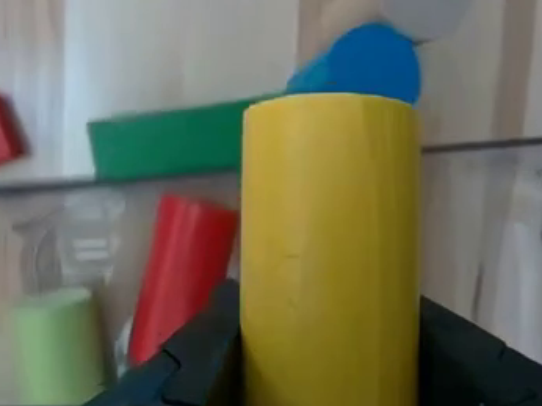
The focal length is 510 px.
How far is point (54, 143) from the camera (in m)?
0.186
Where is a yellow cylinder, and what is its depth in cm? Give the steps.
Position in the image: (331, 295)
Edge pixels: (240, 294), (418, 297)
Span in the image = √((418 - 240)² + (297 - 294)²) = 178 px
Actual span ≈ 2.9 cm
Distance = focal length · actual span / span in the image = 510 · 2.9 / 178 = 8.3 cm
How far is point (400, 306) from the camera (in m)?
0.079
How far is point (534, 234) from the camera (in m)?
0.230
